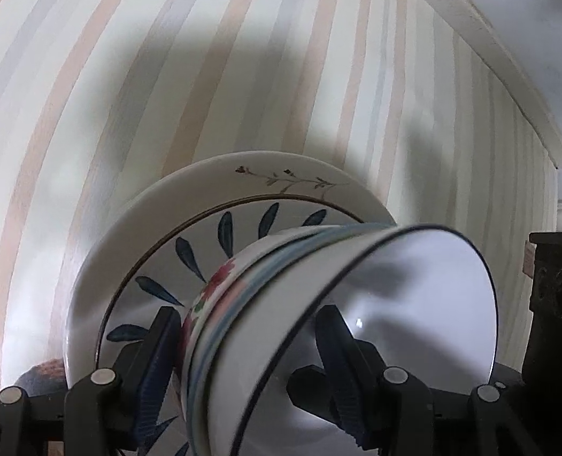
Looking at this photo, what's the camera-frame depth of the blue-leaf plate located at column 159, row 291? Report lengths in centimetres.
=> 13.7 centimetres.
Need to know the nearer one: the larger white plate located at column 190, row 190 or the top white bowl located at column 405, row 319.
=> The top white bowl.
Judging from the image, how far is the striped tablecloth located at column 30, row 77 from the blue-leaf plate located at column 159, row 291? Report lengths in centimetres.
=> 14.0 centimetres.
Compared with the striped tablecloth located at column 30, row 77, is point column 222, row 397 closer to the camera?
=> Yep.
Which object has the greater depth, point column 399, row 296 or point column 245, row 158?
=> Point column 245, row 158.
